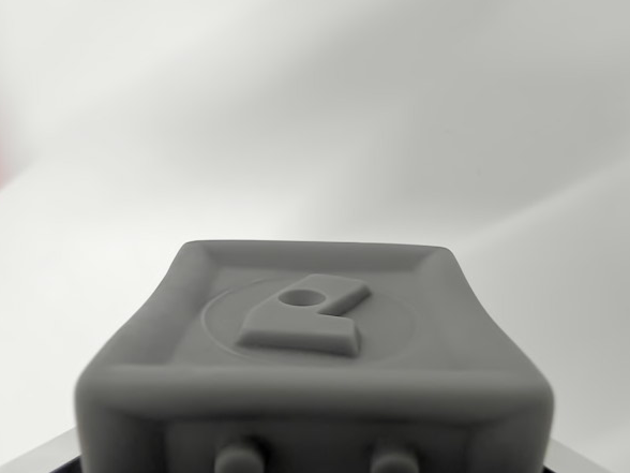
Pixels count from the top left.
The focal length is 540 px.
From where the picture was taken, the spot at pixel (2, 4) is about 192 mm away.
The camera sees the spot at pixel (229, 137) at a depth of 204 mm.
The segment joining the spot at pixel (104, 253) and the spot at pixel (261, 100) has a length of 87 mm.
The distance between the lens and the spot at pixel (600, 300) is 221 mm.
